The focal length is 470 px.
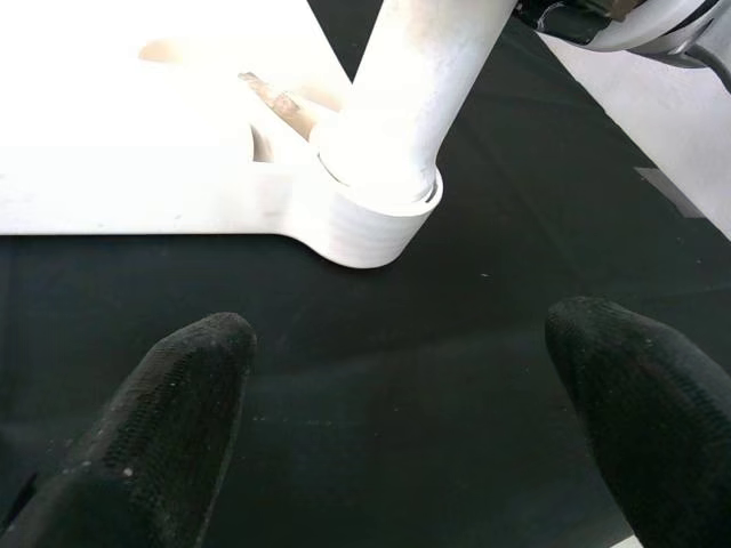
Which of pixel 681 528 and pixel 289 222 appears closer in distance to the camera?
pixel 681 528

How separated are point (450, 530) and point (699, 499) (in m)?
0.17

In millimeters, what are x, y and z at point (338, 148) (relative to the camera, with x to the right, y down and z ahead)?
(-16, -60, 221)

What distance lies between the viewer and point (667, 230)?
1.579ft

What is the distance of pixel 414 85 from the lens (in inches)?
7.40

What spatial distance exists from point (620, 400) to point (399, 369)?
17.6cm

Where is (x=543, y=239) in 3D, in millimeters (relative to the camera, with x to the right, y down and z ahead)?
(139, -29, 376)

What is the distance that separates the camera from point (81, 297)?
0.20 metres

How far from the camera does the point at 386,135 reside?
0.679ft

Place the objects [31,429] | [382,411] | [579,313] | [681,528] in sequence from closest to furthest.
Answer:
1. [681,528]
2. [579,313]
3. [31,429]
4. [382,411]

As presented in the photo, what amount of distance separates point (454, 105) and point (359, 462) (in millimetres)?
164

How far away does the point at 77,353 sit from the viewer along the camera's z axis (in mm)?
192

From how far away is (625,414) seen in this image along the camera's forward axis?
74mm

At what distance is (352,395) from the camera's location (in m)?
0.23

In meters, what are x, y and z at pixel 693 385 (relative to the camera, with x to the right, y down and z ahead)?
(0.045, 0.016, 0.065)

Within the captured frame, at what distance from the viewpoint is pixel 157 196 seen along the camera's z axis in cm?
21.6

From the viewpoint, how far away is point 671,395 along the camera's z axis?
66 mm

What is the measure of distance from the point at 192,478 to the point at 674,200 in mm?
611

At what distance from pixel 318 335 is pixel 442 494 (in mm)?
97

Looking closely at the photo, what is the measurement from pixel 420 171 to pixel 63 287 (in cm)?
17.1

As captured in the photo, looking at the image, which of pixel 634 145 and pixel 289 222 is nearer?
pixel 289 222

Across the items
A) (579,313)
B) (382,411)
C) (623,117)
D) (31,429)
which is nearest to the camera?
(579,313)

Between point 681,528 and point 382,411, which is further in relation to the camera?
point 382,411
